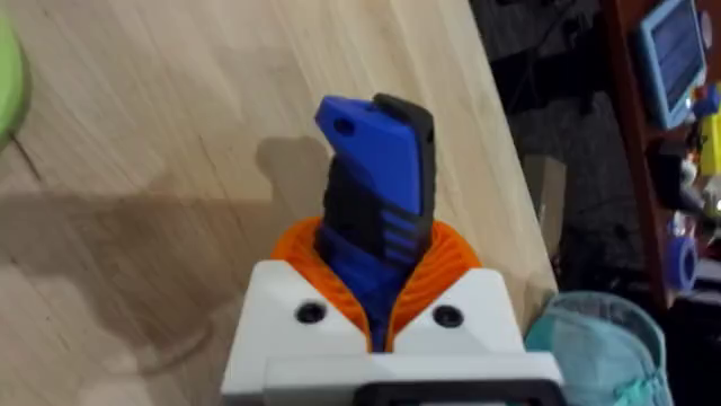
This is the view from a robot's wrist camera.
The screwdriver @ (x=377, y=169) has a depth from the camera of 16 centimetres.
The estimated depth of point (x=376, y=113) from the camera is 16 centimetres.
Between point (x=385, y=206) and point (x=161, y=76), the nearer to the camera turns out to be point (x=385, y=206).
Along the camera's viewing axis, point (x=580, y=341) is 36 centimetres out.
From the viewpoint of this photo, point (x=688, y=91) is 93 centimetres away.
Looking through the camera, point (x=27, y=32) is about 17 centimetres away.
